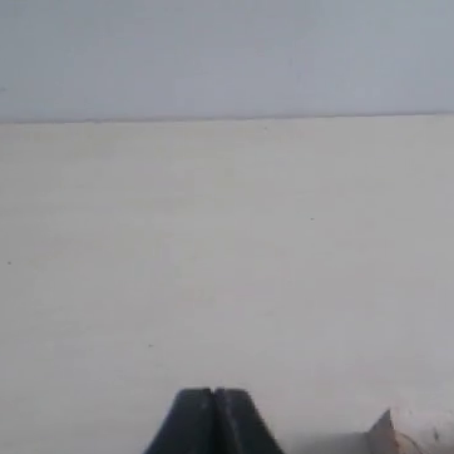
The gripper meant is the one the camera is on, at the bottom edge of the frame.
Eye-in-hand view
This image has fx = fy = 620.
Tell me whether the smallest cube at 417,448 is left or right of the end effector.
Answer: right
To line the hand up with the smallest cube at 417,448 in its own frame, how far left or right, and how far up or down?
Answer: 0.117 m right; 0.150 m down
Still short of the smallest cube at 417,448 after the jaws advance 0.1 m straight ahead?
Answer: yes
